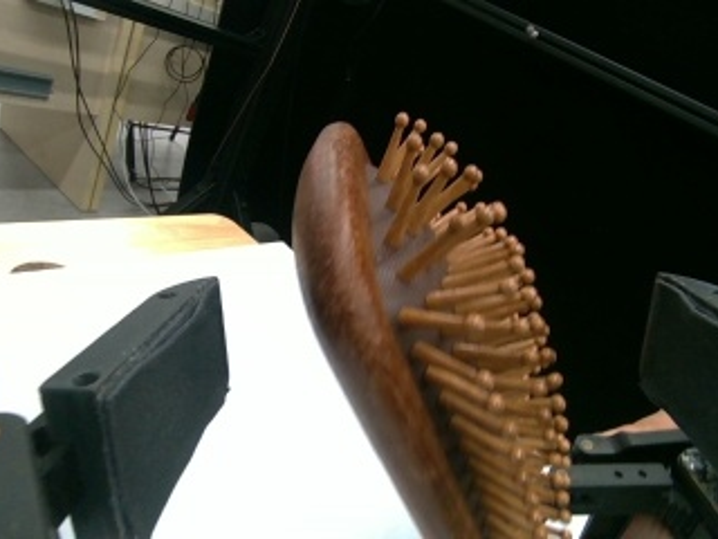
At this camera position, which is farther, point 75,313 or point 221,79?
point 221,79

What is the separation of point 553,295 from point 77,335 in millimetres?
1004

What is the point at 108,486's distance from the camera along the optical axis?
6.4 cm

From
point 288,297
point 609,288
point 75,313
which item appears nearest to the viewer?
point 75,313

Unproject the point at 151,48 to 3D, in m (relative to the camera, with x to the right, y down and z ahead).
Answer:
(-0.590, -0.630, 1.414)

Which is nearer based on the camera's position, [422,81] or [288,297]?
[288,297]

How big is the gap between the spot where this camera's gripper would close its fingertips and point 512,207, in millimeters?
1105

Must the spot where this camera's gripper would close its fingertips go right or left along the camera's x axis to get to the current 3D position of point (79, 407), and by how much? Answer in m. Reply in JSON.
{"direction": "left", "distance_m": 0.050}

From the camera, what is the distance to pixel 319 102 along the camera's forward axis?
143.9cm

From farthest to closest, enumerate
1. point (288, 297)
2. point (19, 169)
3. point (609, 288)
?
point (19, 169) → point (609, 288) → point (288, 297)

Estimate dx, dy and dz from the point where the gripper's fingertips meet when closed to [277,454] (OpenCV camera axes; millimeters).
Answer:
(-71, 117, 218)

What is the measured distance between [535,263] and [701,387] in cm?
111.1

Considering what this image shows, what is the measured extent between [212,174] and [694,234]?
47.77 inches

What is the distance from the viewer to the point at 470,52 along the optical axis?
1152 mm

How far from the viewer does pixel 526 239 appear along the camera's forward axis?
1.137m

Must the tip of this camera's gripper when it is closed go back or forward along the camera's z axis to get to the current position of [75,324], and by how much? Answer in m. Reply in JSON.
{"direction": "forward", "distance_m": 0.242}

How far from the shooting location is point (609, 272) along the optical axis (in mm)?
1033

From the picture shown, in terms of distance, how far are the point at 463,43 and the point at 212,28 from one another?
1.971 ft

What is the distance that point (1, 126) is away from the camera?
1.760 m

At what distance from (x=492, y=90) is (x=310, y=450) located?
1018 millimetres

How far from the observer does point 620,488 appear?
0.188 metres

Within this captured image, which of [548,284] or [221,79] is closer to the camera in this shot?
[548,284]

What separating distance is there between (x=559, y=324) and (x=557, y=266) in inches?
5.42

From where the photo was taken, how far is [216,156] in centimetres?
140.6

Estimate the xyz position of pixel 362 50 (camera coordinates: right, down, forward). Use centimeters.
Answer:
(1.1, -61.6, 137.0)

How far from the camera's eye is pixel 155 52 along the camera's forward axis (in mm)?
1430

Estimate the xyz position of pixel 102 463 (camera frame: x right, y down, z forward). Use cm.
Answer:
(-3.2, 2.5, 6.3)
